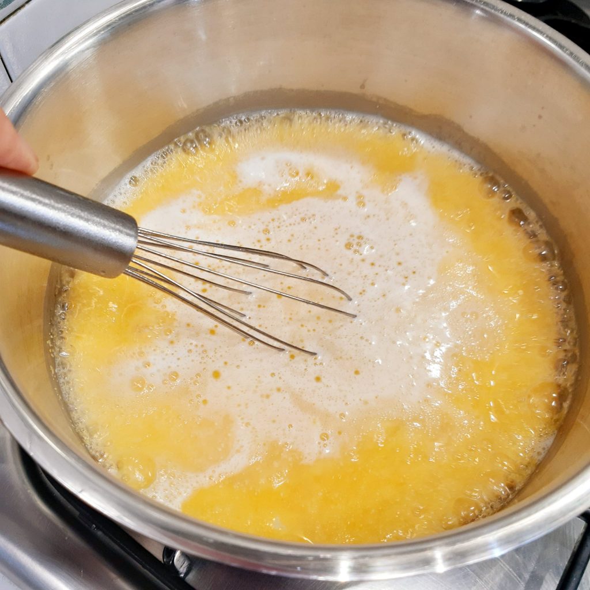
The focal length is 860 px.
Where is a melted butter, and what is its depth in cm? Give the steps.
Location: (370, 377)
Edges: (62, 348), (561, 335)
Span in the image = sqrt((561 - 62)^2 + (348 - 335)^2) = 499 px
Real span: about 21.5 cm
Distance from the camera = focal length * real span / span in the image = 860 * 21.5 / 499 = 37.1 cm
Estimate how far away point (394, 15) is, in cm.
37.5
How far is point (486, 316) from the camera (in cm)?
38.0
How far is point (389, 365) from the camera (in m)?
0.367
